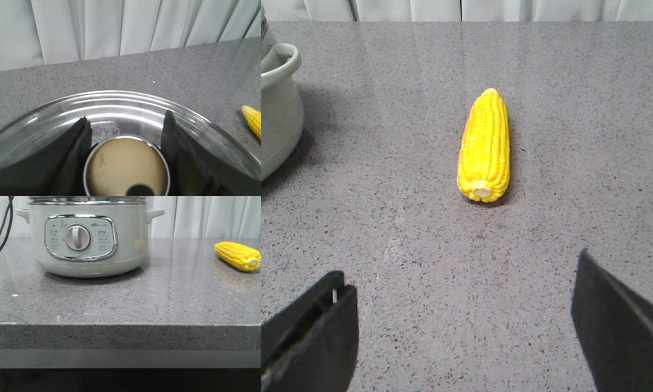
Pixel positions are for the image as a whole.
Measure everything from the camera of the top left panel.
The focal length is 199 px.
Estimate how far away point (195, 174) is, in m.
0.077
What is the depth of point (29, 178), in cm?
6.2
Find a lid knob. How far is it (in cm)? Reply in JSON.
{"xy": [126, 169], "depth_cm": 9.3}
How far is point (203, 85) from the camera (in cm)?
48.7
